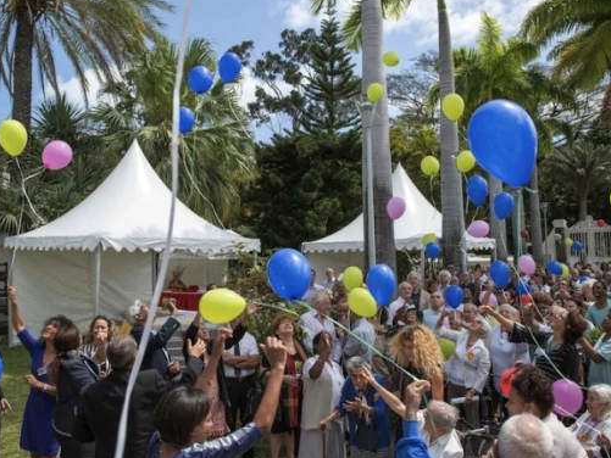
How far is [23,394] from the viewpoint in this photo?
8.14m

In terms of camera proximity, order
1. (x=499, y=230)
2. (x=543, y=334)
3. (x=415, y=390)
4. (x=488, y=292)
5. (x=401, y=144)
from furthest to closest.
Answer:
(x=401, y=144), (x=499, y=230), (x=488, y=292), (x=543, y=334), (x=415, y=390)

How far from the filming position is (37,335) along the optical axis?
42.4 ft

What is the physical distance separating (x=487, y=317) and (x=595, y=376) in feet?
6.60

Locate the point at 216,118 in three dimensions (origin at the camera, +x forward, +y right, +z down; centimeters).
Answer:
(1804, -270, -334)

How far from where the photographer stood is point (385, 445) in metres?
4.30

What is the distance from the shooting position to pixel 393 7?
15307 millimetres

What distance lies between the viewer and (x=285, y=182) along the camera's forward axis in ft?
90.1

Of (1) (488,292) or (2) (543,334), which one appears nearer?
(2) (543,334)

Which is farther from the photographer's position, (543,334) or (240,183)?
(240,183)

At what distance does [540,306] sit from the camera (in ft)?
21.5

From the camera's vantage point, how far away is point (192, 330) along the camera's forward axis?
408 cm

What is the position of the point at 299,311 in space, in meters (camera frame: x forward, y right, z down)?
(7.47, -0.08, 1.03)

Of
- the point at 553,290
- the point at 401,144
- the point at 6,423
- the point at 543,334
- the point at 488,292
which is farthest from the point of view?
the point at 401,144

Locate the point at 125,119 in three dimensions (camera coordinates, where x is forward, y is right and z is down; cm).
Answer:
(1762, -535, -324)

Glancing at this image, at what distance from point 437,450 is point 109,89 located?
16.7 meters

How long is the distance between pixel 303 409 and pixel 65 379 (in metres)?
1.88

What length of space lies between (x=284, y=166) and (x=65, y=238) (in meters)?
17.2

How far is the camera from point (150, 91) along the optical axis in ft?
54.8

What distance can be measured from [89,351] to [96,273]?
22.9ft

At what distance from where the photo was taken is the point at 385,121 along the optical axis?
9829 millimetres

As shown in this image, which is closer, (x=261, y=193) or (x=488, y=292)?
(x=488, y=292)

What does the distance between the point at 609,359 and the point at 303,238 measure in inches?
862
